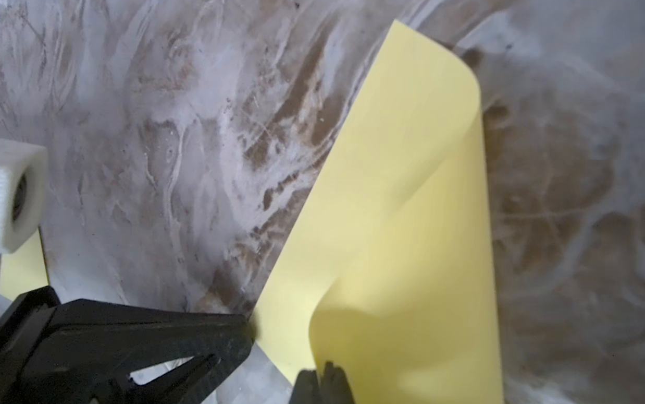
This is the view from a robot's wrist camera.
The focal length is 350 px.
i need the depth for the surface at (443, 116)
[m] Depth: 0.104 m.
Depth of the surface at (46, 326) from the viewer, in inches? Its depth is about 5.6 in.
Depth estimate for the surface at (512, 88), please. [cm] The surface at (512, 88) sits about 9.6 cm away.
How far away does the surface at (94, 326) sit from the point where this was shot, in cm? I'd say 14.3 cm.
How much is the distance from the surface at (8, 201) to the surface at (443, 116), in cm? Somewhere around 13.4 cm.
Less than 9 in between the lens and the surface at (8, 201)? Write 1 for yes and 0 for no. 1
